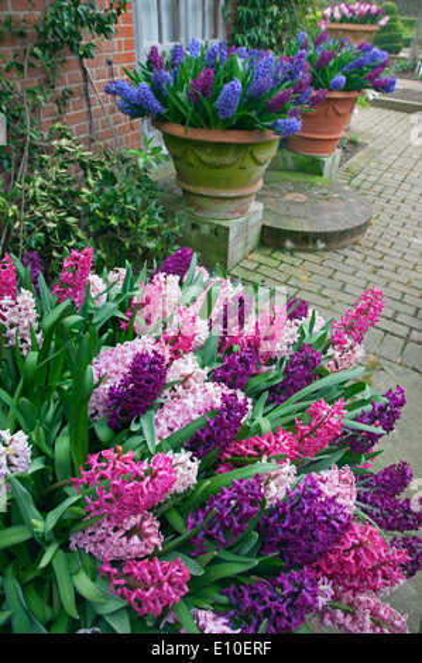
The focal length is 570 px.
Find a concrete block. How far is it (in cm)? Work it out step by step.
Pixel: (306, 162)
Endpoints: (271, 160), (339, 165)
Apparent size = √((339 - 271)² + (165 - 160)²) = 68 px
Physical size ≈ 38.0 cm
Depth = focal length × physical size / apparent size = 570 × 38.0 / 68 = 318.5 cm
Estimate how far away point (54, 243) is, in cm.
188.7
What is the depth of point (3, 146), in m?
1.900
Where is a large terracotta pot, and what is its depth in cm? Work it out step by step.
Pixel: (219, 167)
Endpoints: (154, 124), (261, 182)
Apparent size = √((261 - 154)² + (182 - 124)²) = 122 px
Physical size ≈ 45.4 cm
Depth = focal length × physical size / apparent size = 570 × 45.4 / 122 = 212.1 cm
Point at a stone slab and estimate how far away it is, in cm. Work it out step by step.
Pixel: (311, 213)
Endpoints: (264, 208), (370, 220)
Apparent size = √((370 - 264)² + (220 - 208)²) = 107 px
Physical size ≈ 49.5 cm
Depth = focal length × physical size / apparent size = 570 × 49.5 / 107 = 263.7 cm
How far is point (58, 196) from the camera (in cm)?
188.4
